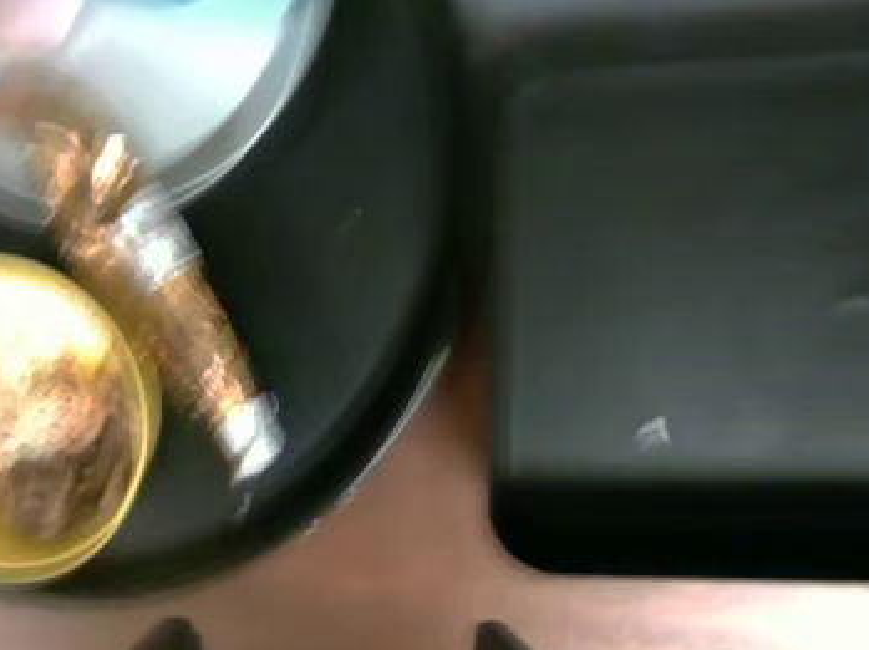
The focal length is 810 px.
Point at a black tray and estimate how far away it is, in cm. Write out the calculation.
Location: (812, 217)
Endpoints: (811, 16), (811, 576)
Apparent span = 576 - 16 = 560 px
Physical span ≈ 20.1 cm
Depth = focal length × physical span / apparent span = 810 × 20.1 / 560 = 29.1 cm
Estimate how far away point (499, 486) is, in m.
0.326
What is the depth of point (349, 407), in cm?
32.9
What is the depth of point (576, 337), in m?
0.312
